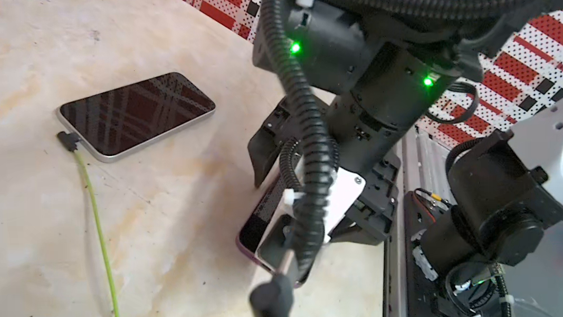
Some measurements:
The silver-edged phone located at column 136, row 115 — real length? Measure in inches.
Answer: Roughly 6.0 inches.
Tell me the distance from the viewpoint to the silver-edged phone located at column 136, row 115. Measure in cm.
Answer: Roughly 35.0 centimetres.
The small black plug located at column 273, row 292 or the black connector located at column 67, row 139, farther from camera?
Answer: The black connector.
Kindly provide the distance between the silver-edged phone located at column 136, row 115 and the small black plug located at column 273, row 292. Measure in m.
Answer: Roughly 0.316 metres.
